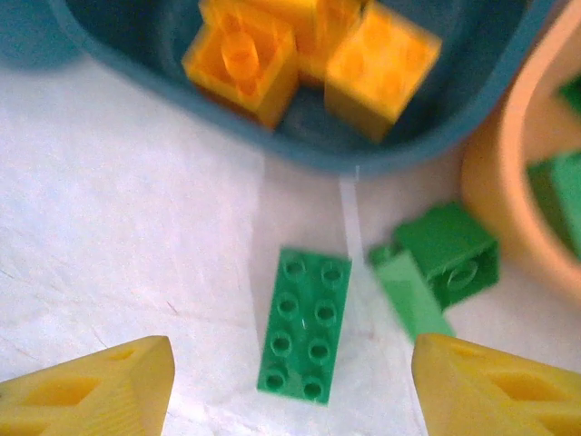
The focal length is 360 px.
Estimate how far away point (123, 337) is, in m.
0.180
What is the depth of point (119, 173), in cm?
18.4
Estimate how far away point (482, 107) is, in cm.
10.4
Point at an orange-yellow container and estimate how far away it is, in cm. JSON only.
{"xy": [507, 187], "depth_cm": 10.3}
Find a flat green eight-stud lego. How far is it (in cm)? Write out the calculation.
Position in the image: (304, 325)
Endpoints: (292, 398), (317, 252)
Span in pixels = √((317 - 292)² + (398 - 252)²) = 148 px
True span ≈ 6.3 cm
Distance from the camera = focal length · true span / span in pixels = 360 · 6.3 / 148 = 15.3 cm
